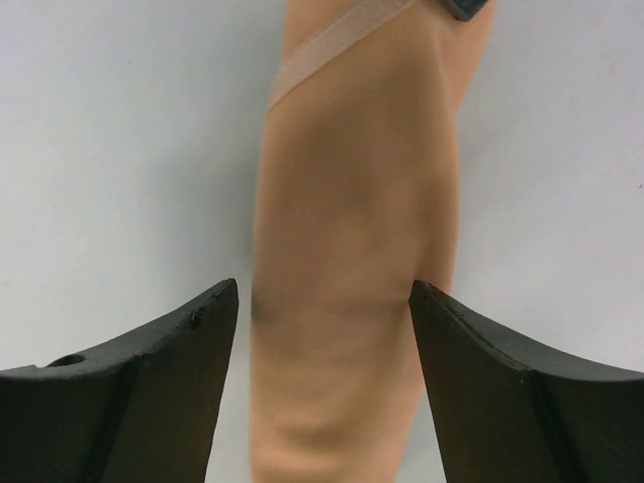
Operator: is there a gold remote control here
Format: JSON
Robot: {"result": false}
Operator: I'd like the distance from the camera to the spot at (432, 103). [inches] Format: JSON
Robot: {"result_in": 5.2}
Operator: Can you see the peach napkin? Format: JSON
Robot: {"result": true}
